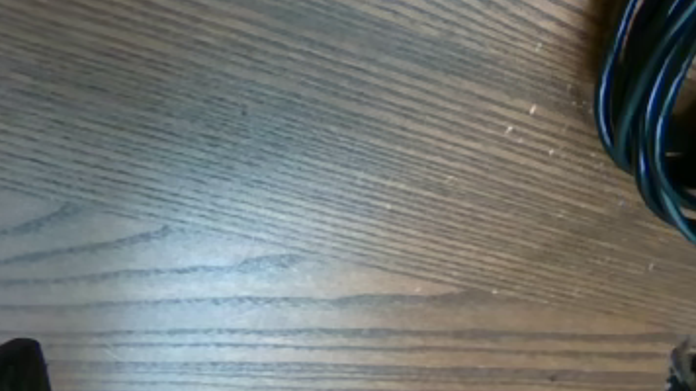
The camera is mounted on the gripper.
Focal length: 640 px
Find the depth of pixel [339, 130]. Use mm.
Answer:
about 214 millimetres
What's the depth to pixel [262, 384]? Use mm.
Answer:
about 268 millimetres
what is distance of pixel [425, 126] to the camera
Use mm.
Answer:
about 218 millimetres
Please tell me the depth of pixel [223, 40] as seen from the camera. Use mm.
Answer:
about 194 millimetres
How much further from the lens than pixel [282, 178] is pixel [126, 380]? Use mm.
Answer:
about 36 millimetres
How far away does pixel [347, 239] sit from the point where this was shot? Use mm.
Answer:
about 237 millimetres
